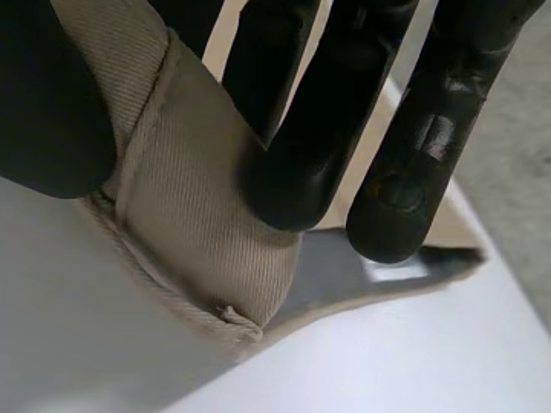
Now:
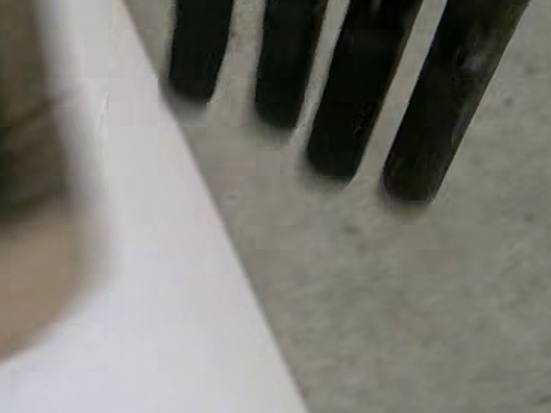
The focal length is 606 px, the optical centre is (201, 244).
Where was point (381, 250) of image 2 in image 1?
out of view
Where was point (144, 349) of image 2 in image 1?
out of view
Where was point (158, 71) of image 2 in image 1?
[470, 200]
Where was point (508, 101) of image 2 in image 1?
out of view
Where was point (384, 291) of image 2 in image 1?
out of view
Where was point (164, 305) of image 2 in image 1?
out of view
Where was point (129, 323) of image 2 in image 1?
out of view
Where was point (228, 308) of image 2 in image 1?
out of view
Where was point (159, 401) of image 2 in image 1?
out of view
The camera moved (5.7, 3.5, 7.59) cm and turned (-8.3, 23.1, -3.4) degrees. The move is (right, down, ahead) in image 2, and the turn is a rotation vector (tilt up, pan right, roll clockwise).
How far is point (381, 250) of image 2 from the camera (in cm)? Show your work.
Same point in image 1: out of view, so can't triangulate
Estimated depth ≈ 54.0 cm
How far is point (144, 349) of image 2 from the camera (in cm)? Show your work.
Same point in image 1: out of view, so can't triangulate
Estimated depth ≈ 33.2 cm
